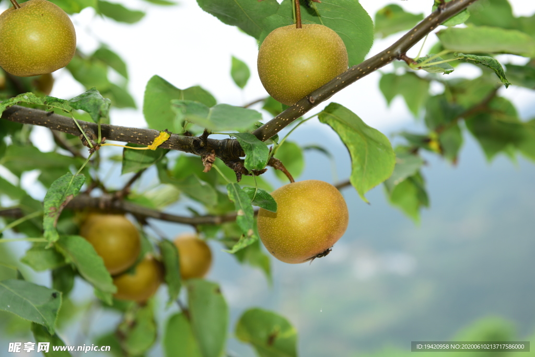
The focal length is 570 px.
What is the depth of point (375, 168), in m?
0.394
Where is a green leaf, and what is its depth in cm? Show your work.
Location: (361, 148)
Opposite edges: (333, 103), (381, 181)
Size in the image = sqrt((381 - 333)^2 + (181 - 103)^2) = 92 px
True size: about 6.3 cm
Distance from the camera = focal length * true size / size in the image = 570 * 6.3 / 92 = 39.0 cm
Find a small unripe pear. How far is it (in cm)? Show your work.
Location: (304, 221)
Opposite edges: (266, 247), (341, 195)
Size in the image = sqrt((341 - 266)^2 + (247 - 195)^2) = 91 px
True size: about 5.9 cm
Distance from the camera = focal length * true size / size in the image = 570 * 5.9 / 91 = 37.0 cm
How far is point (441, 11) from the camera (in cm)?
33.0
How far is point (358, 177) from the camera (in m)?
0.392
